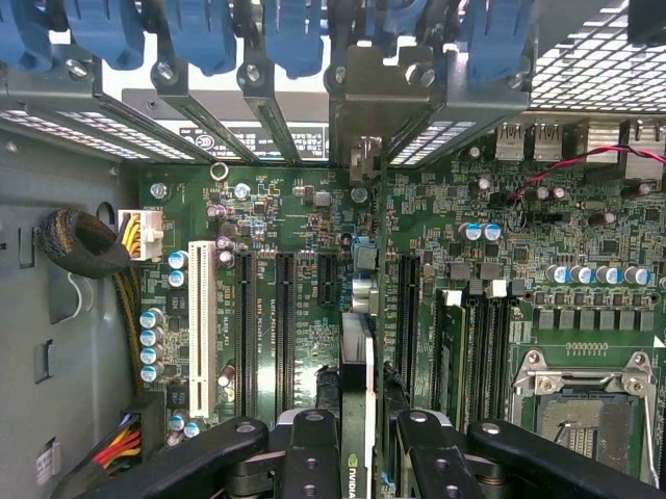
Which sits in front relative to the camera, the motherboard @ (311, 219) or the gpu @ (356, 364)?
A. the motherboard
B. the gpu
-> B
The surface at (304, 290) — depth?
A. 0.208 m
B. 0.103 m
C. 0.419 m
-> A
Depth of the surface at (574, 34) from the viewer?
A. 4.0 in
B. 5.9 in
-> A
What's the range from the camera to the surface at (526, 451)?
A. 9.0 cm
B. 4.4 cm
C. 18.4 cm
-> A
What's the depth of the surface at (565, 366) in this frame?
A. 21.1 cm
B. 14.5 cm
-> A
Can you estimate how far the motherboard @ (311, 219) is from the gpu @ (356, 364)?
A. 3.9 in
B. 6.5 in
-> A
